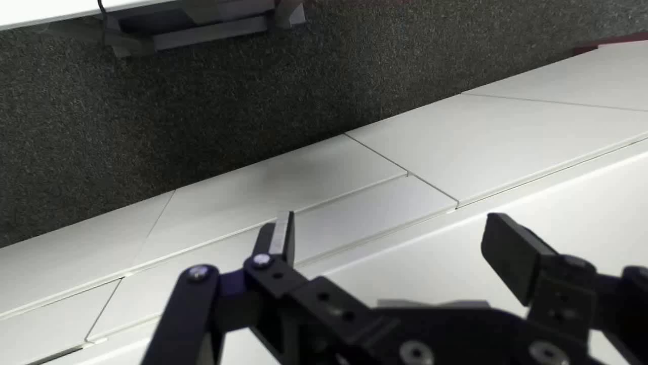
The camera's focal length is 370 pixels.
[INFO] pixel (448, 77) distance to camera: 1.063 metres.
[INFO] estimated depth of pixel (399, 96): 1.048 metres.
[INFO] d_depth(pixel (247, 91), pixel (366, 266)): 0.526 metres.
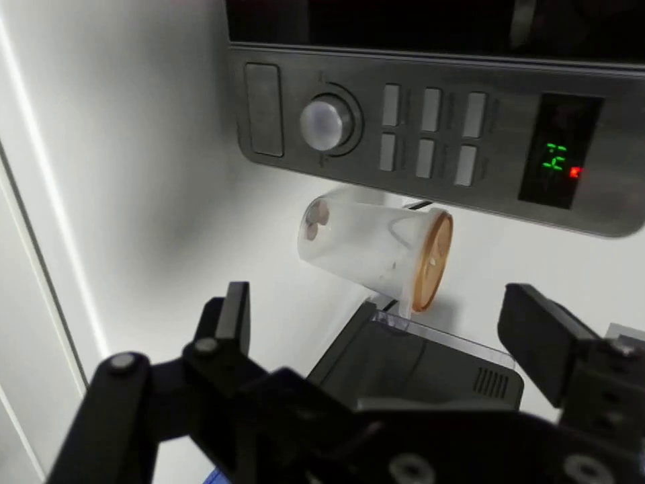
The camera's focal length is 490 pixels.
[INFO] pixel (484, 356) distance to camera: 0.616 metres.
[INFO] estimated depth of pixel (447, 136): 0.264 metres.
